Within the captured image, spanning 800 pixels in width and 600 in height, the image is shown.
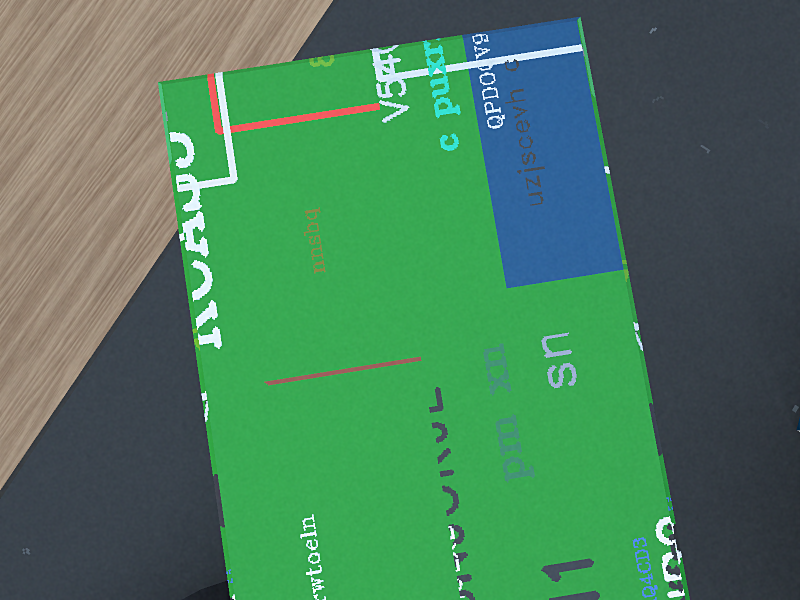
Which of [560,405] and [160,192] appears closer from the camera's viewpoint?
[560,405]

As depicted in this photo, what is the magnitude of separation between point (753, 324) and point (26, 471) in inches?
8.34

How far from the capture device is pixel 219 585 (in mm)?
299

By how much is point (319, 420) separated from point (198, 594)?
158mm

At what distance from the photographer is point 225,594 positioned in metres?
0.277

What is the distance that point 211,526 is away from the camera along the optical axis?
1.012 ft

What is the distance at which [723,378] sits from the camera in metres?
0.314

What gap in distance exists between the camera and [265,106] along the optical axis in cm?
15.8

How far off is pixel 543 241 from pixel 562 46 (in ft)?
0.095

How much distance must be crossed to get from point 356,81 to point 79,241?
1054 millimetres

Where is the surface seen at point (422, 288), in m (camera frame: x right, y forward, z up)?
(0.003, 0.155, 0.002)

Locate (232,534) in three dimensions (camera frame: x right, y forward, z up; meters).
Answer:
(-0.023, 0.151, -0.032)

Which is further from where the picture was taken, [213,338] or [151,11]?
[151,11]

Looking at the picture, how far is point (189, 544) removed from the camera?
308mm

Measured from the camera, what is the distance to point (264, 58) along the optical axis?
1.183m

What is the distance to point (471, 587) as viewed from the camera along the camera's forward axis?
15.1cm

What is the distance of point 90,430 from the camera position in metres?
0.311

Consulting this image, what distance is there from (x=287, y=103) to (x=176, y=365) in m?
0.169

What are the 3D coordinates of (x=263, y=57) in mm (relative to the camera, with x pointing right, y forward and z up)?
(-148, 1183, 262)
